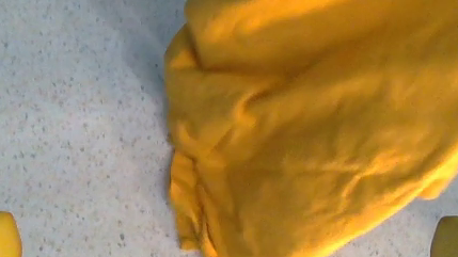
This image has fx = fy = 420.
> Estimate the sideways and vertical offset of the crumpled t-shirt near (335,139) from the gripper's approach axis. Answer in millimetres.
73 millimeters right, 82 millimeters down.
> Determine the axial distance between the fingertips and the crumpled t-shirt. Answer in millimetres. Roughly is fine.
About 160 millimeters.
